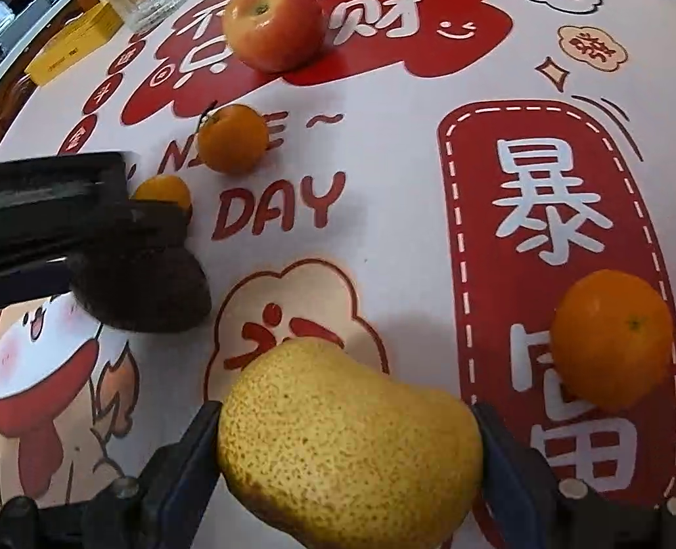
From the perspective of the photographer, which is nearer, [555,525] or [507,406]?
[555,525]

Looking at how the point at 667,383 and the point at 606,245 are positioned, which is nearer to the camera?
the point at 667,383

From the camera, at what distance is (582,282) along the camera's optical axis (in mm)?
114

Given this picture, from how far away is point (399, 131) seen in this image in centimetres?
19.5

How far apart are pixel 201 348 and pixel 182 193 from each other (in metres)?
0.083

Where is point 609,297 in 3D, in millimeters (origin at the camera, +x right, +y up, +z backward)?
(83, -6, -102)

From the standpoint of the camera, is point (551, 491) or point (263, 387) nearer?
point (551, 491)

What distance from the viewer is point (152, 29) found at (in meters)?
0.390

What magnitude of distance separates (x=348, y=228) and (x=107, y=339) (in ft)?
0.469

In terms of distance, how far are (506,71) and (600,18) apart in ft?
0.391

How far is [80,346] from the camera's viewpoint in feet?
0.646

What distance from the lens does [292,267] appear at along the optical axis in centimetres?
17.7

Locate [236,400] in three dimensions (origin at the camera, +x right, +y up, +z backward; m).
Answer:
(-0.026, -0.032, -0.098)

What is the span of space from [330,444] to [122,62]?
47.4cm

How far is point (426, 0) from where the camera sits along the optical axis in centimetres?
25.1

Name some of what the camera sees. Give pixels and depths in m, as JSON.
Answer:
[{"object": "speckled yellow pear", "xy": [350, 456], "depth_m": 0.080}]

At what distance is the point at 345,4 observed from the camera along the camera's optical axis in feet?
0.909

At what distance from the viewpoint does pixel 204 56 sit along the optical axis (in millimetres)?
299
